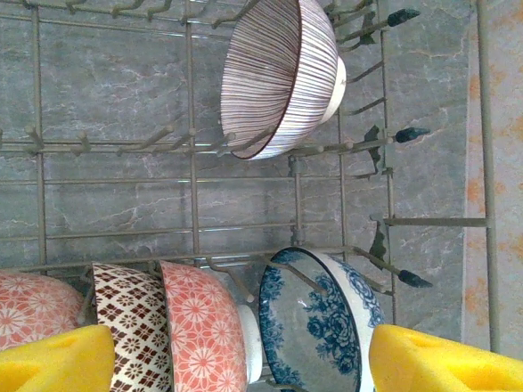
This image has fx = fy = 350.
Vertical direction in the photo, the striped bowl at pixel (280, 67) to the pink bowl at pixel (207, 340): down.
Pushing the pink bowl at pixel (207, 340) to the striped bowl at pixel (280, 67) moves it, in depth from the camera, farther
Compared with the pink bowl at pixel (207, 340), the jaws are further to the right in the image.
Decreasing the gripper's distance from the striped bowl at pixel (280, 67) requires a lateral move to the right.
